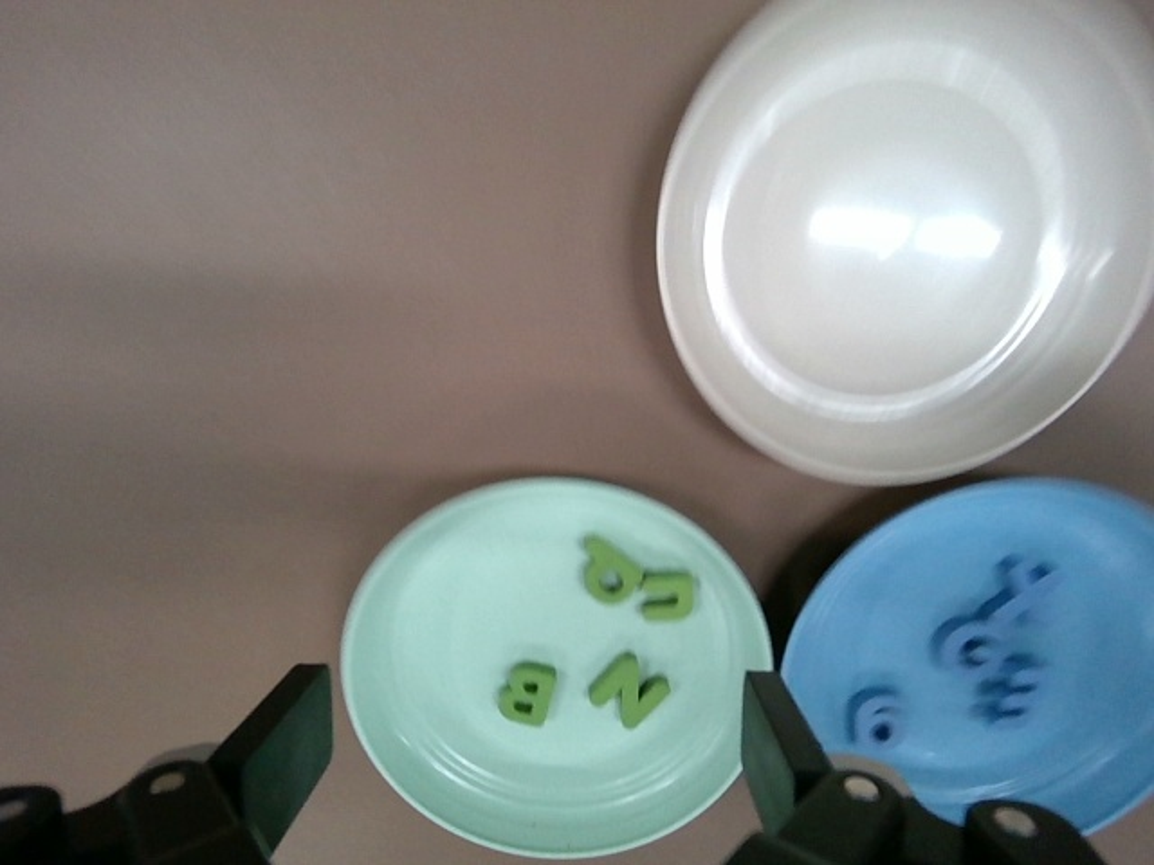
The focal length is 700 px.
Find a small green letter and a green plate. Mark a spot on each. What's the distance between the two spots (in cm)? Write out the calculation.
Small green letter: pixel (523, 701), depth ≈ 34.7 cm
Green plate: pixel (491, 593), depth ≈ 33.5 cm
Difference in the image plane ≈ 5.9 cm
Depth difference = 34.7 − 33.5 = 1.2 cm
Distance = √(difference in the image plane² + depth difference²) = √(5.9² + 1.2²) = 6.0 cm
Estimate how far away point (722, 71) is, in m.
0.26
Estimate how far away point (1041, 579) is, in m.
0.32
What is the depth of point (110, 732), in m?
0.36
